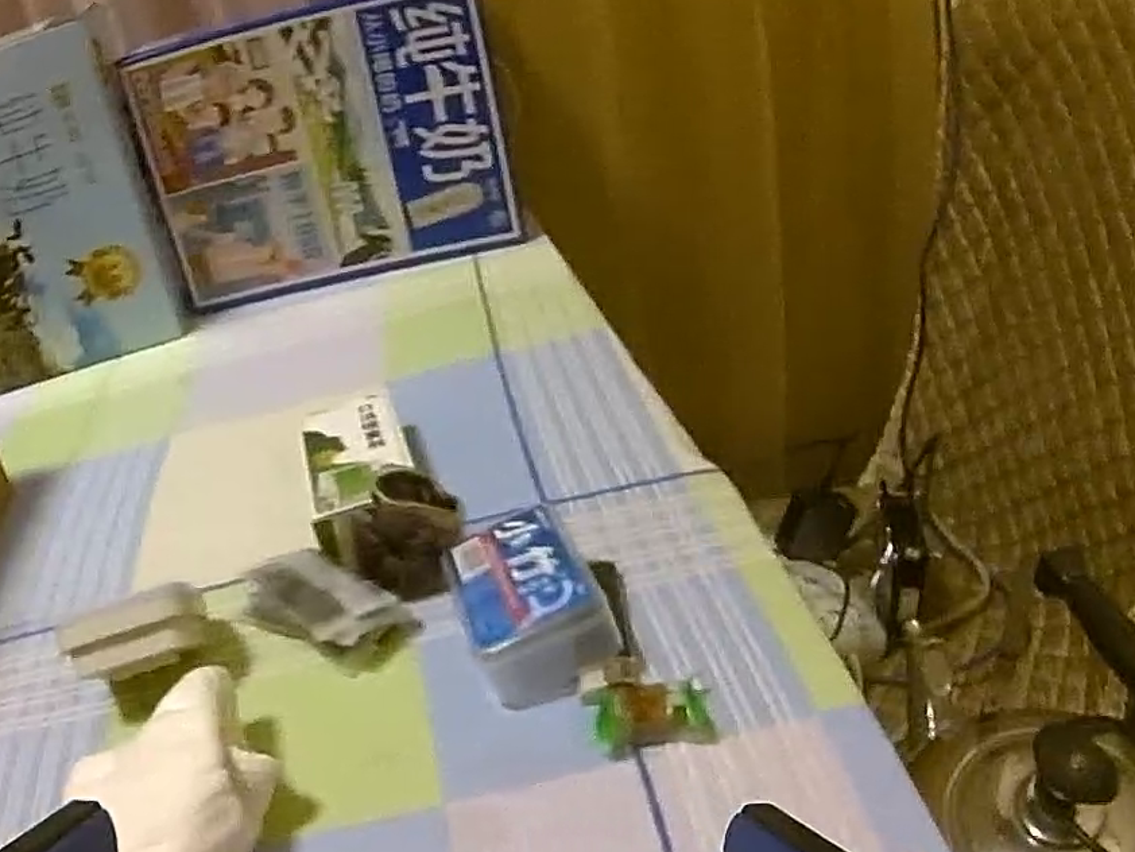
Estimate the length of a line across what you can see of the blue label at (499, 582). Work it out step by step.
Actual span ≈ 5.2 cm
Edges: (459, 601), (573, 550)
Span in pixels = √((573 − 459)² + (601 − 550)²) = 125 px
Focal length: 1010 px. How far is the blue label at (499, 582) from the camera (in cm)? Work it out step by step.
Depth = focal length × actual span / span in pixels = 1010 × 5.2 / 125 = 42.0 cm
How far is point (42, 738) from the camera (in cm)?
45.2
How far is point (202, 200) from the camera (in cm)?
75.1
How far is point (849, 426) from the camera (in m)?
1.077
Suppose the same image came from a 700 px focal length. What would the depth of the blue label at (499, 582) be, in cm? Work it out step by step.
Depth = focal length × actual span / span in pixels = 700 × 5.2 / 125 = 29.1 cm
